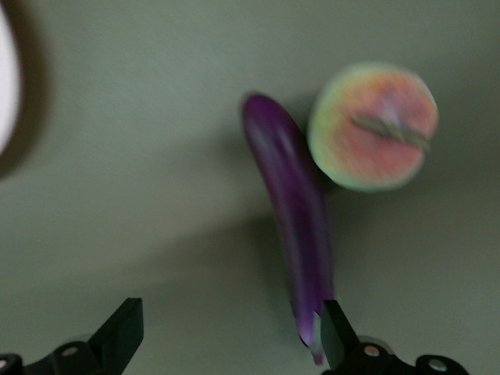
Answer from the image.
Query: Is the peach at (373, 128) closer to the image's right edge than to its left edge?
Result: yes
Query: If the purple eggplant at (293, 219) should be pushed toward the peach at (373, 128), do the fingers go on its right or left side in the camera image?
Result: left
